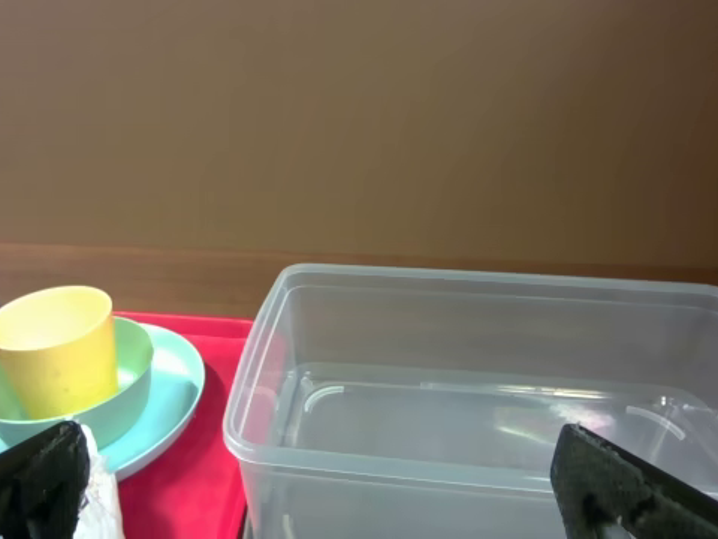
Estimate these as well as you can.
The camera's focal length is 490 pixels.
right shift needed to reach the bowl near (x=109, y=418)?
Answer:
No
tool tip to the red tray near (x=183, y=496), distance please
Answer in centimetres. Leave out the unit.
Answer:
23.8
Forward gap along the tool axis between gripper tips and the cup near (x=50, y=330) (centimetres)? Leave out the unit.
Answer:
19.0
How far sideways must you move the gripper to be aligned with the cup near (x=50, y=330) (centimetres)? Leave out the unit. Positive means right.
Answer:
-17.3
Tell me how far into the scene the bowl near (x=109, y=418) sits, measured from the camera. Answer in centimetres. Leave out the unit.
Answer:
30.8
